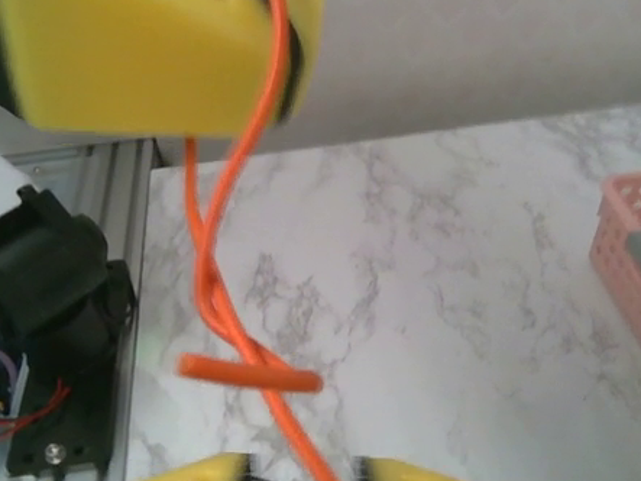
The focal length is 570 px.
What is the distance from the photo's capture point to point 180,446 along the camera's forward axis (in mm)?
392

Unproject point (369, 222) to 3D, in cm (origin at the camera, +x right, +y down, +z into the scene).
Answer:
(4.7, -1.7, 55.5)

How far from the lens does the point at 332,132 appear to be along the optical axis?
2.349 ft

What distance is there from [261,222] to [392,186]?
5.58 inches

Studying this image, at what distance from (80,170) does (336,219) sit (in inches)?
12.06

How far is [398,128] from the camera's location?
0.729 meters

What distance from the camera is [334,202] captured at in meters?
0.579

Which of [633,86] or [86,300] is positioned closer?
[86,300]

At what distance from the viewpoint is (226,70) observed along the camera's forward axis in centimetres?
7.3

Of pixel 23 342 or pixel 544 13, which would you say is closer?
pixel 23 342

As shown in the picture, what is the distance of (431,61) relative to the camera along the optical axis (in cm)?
67.5

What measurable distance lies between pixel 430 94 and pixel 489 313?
0.335 metres

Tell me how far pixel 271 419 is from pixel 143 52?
1.199 ft

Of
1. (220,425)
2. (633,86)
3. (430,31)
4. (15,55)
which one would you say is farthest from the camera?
(633,86)

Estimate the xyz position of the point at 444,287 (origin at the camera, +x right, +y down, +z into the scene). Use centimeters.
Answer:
(10.6, 4.0, 48.9)

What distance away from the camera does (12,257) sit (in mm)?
343

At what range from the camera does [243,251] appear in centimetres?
53.4

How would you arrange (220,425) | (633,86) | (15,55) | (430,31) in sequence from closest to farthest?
(15,55) → (220,425) → (430,31) → (633,86)

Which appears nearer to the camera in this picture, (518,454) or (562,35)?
(518,454)

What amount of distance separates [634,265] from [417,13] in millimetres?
361

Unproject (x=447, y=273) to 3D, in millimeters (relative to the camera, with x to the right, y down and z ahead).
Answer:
(111, 29, 502)

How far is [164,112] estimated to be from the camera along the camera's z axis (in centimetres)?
7.9

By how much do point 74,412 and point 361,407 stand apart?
208 mm
